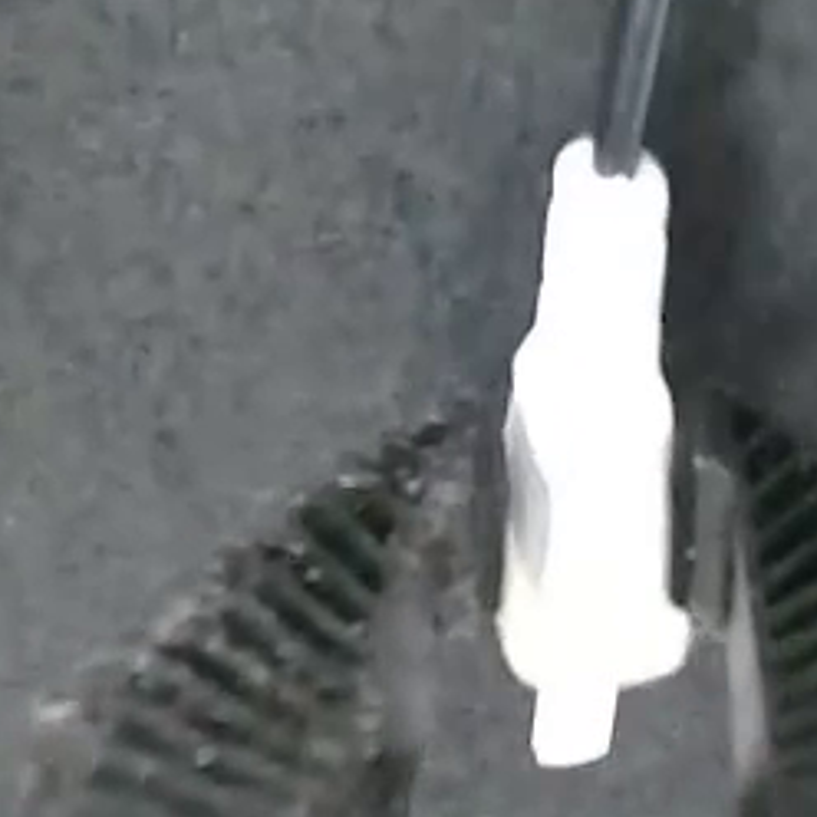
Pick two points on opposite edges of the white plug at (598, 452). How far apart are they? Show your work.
Real size ≈ 1.3 cm
Opposite edges: (505, 452), (670, 452)
Size in pixels = 670 - 505 = 165 px
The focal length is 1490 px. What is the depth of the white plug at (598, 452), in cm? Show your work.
Depth = focal length * real size / size in pixels = 1490 * 1.3 / 165 = 11.7 cm
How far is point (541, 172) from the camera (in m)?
0.113
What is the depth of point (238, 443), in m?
0.131
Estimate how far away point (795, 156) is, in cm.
11.1
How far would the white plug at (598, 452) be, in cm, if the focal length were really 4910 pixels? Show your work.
Depth = focal length * real size / size in pixels = 4910 * 1.3 / 165 = 38.7 cm
